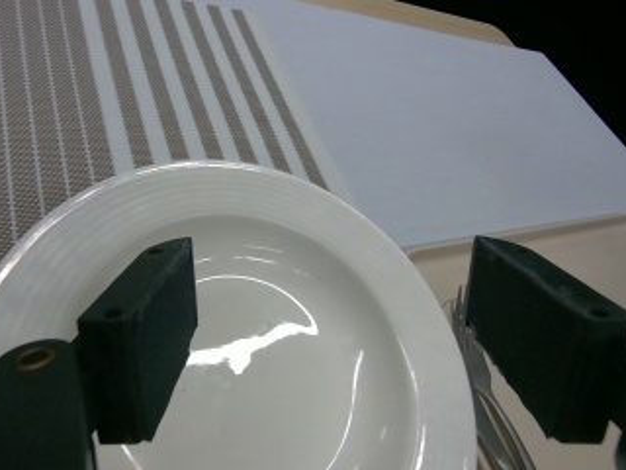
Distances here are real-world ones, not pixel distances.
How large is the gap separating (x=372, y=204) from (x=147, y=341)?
10.04 inches

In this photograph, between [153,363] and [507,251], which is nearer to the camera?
[153,363]

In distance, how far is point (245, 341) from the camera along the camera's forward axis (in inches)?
8.09

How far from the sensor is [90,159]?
9.15 inches

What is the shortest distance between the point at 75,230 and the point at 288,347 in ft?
0.368

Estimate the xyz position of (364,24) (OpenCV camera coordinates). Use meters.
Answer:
(0.056, -0.231, 0.467)

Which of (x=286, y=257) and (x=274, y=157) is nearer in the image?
(x=286, y=257)

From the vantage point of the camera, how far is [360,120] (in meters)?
0.362

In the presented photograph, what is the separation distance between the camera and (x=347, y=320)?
228 millimetres

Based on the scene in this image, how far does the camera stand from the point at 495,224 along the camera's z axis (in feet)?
1.184

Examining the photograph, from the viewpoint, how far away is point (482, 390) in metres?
0.256

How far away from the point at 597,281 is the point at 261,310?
0.312 meters

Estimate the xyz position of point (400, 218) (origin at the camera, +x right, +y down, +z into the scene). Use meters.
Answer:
(0.063, -0.012, 0.314)

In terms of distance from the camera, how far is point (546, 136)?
0.505 m

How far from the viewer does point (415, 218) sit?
322 mm

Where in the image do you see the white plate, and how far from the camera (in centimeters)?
(274,324), 21.7 centimeters

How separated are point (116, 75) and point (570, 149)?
493 mm

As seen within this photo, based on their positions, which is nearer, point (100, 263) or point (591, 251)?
point (100, 263)
